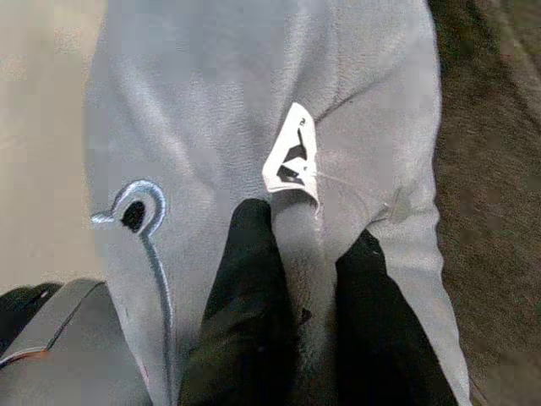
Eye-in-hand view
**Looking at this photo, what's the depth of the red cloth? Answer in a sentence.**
This photo doesn't show any red cloth.

**What's the camera depth reading for the small white label? Answer in a sentence.**
The depth of the small white label is 3.5 in.

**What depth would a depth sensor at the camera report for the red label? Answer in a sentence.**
This image doesn't seem to have a red label in it.

**Tell me the distance between the point at (x=246, y=25) and the point at (x=350, y=102). Answer in a sentence.**
The distance of the point at (x=246, y=25) from the point at (x=350, y=102) is about 1.5 in.

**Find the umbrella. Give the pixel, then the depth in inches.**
I can't find the umbrella in this picture.

